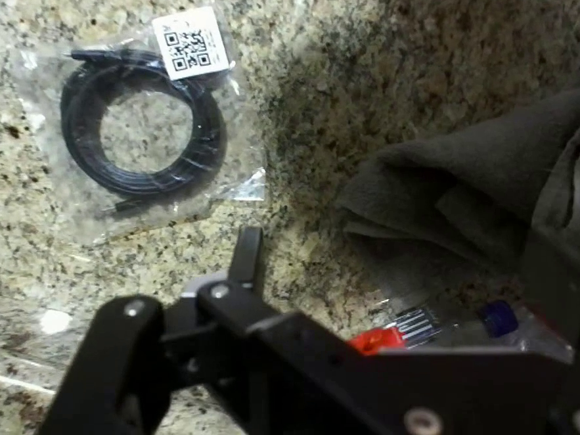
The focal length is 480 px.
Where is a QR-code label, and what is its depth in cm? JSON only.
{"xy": [188, 36], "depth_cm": 39.5}
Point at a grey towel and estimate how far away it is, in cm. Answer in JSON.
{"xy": [550, 167], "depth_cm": 37.7}
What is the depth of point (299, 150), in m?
0.441
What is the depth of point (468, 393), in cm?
8.6
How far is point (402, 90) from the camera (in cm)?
43.3
